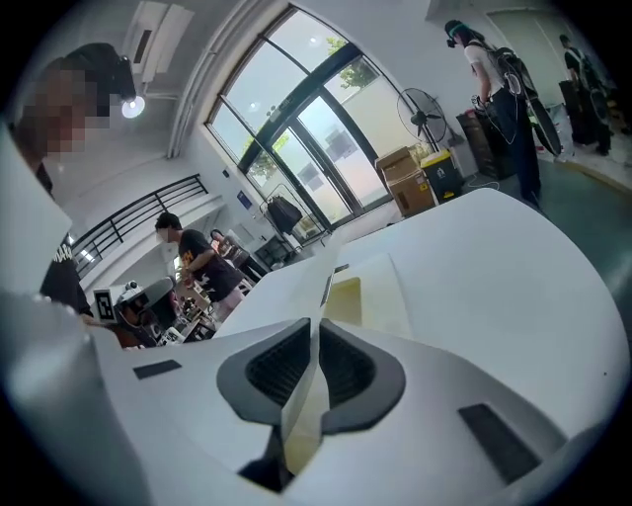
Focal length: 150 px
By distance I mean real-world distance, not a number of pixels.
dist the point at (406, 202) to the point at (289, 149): 239 centimeters
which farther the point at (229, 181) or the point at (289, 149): the point at (229, 181)
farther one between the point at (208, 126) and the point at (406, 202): the point at (208, 126)
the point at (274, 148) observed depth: 276 centimeters
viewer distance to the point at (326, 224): 335 centimeters
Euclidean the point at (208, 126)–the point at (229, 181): 175 centimeters
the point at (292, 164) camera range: 285 centimeters
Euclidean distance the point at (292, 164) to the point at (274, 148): 55 centimeters
